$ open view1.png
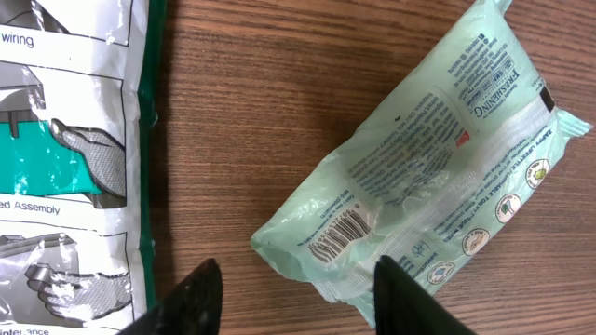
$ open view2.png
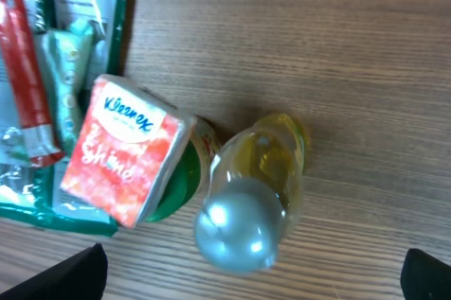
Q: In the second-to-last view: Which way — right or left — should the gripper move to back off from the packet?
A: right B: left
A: A: right
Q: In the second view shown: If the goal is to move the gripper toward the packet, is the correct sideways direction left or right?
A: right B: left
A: B: left
